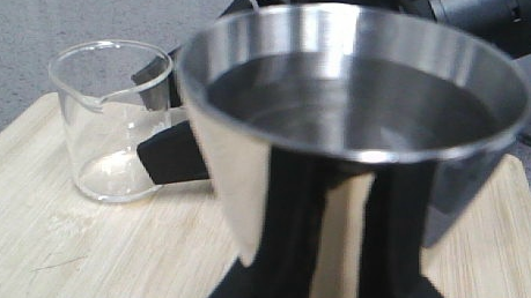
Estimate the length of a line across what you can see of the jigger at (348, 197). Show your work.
Real span ≈ 3.7 cm
Endpoints: (233, 231), (503, 152)
Span in pixels = sqrt((503 - 233)^2 + (231 - 152)^2) = 281 px
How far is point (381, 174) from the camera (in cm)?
6.1
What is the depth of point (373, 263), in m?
0.074
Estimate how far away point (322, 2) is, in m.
0.260
